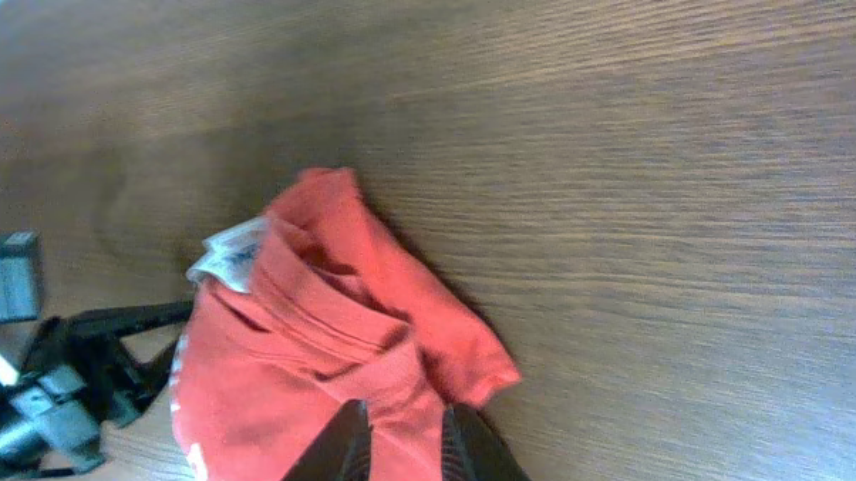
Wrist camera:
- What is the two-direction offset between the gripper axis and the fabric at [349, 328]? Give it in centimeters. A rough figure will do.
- Move 3 centimeters left and 5 centimeters down.
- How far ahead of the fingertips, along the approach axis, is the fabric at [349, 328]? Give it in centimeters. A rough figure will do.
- 11 centimeters or so.
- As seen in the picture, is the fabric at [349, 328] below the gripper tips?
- No.
